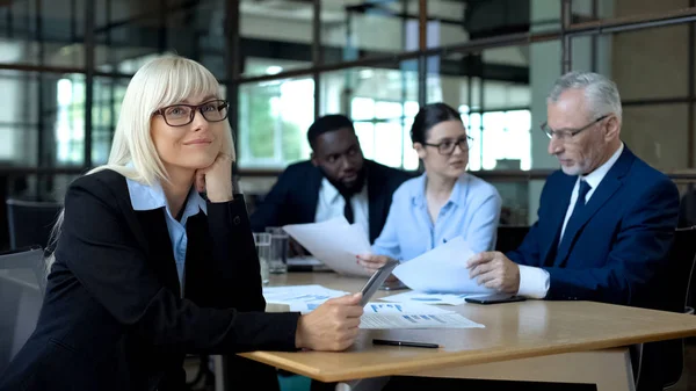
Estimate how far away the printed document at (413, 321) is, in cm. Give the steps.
Endpoints: (359, 326), (482, 324)
Actual span: about 27.5 cm
Span in the image = sqrt((482 - 359)^2 + (326 - 324)^2) = 123 px
Focal length: about 850 px
Depth = focal length * actual span / span in the image = 850 * 27.5 / 123 = 190.0 cm
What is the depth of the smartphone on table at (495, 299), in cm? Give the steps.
Endpoints: (465, 301), (523, 296)
Actual span: about 15.3 cm
Span in the image = sqrt((523 - 465)^2 + (301 - 296)^2) = 58 px
Depth = focal length * actual span / span in the image = 850 * 15.3 / 58 = 224.2 cm
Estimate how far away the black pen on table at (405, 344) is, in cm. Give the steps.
Endpoints: (372, 341), (439, 346)
Actual span: about 13.0 cm
Span in the image = sqrt((439 - 372)^2 + (346 - 341)^2) = 67 px
Depth = focal length * actual span / span in the image = 850 * 13.0 / 67 = 164.9 cm
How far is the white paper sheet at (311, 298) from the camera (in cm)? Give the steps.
Endpoints: (262, 292), (348, 292)
Actual span: about 24.5 cm
Span in the image = 348 - 262 = 86 px
Depth = focal length * actual span / span in the image = 850 * 24.5 / 86 = 242.2 cm
